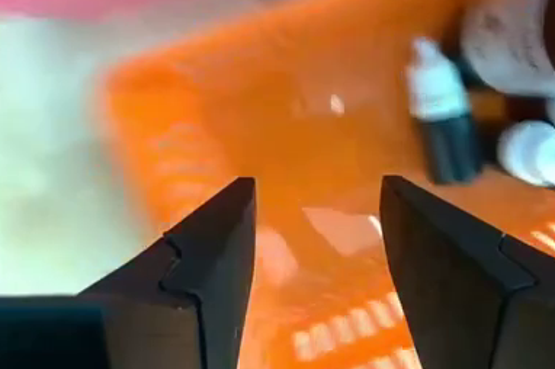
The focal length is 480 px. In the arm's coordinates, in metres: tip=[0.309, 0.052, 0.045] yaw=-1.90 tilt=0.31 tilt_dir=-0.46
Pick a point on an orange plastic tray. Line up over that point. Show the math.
Orange plastic tray: pixel (257, 138)
Spot straight below the gripper: (307, 165)
Error right in the picture ≈ -0.018 m
Error up in the picture ≈ 0.010 m
Picture right, in the arm's axes = (cos(yaw), sin(yaw)) = (cos(-1.90), sin(-1.90)) = (-0.323, -0.946)
Picture up, in the arm's axes = (-sin(yaw), cos(yaw)) = (0.946, -0.323)
Move = error right * picture right + error up * picture up = -0.018 * (-0.323, -0.946) + 0.010 * (0.946, -0.323) = (0.015, 0.014) m
Goal = tip + move = (0.309, 0.052) + (0.015, 0.014) = (0.324, 0.066) m
Length of the move = sqrt(0.015^2 + 0.014^2) = 0.021 m
Lined up to begin with (within 0.02 m)? 0.021 >= 0.02, so no
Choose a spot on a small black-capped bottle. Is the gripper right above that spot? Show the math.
Small black-capped bottle: pixel (439, 122)
Spot straight below the gripper: (307, 165)
Error right in the picture ≈ 0.041 m
Error up in the picture ≈ 0.016 m
Picture right, in the arm's axes = (cos(yaw), sin(yaw)) = (cos(-1.90), sin(-1.90)) = (-0.323, -0.946)
Picture up, in the arm's axes = (-sin(yaw), cos(yaw)) = (0.946, -0.323)
Move = error right * picture right + error up * picture up = 0.041 * (-0.323, -0.946) + 0.016 * (0.946, -0.323) = (0.002, -0.044) m
Goal = tip + move = (0.309, 0.052) + (0.002, -0.044) = (0.311, 0.008) m
Length of the move = sqrt(0.002^2 + (-0.044)^2) = 0.044 m
Lined up (within 0.02 m)? 0.044 >= 0.02, so no
